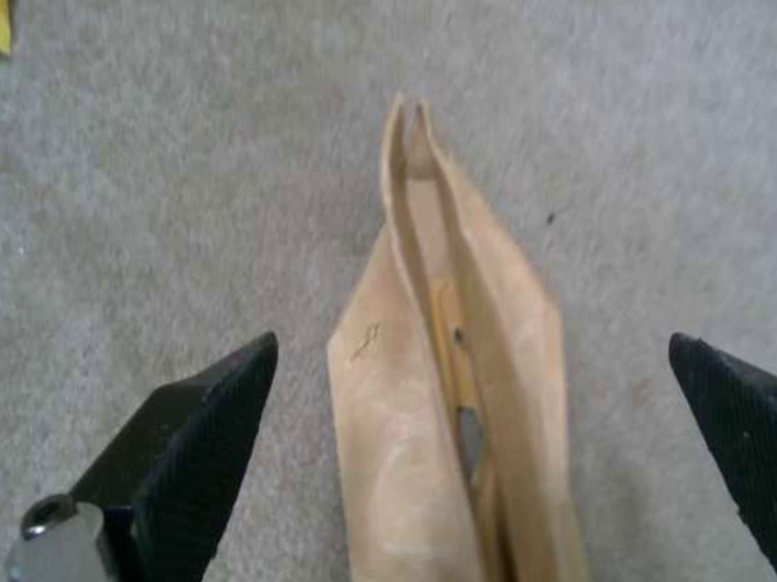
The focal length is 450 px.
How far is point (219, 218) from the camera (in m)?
0.21
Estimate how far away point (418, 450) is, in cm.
19.1
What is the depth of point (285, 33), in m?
0.25
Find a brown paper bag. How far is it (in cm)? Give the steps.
Location: (446, 363)
Edge pixels: (331, 381), (563, 356)
Size in the image = √((563 − 331)² + (381 − 356)²) = 233 px
Physical size ≈ 11.6 cm
Distance from the camera = focal length × physical size ÷ size in the image = 450 × 11.6 ÷ 233 = 22.4 cm
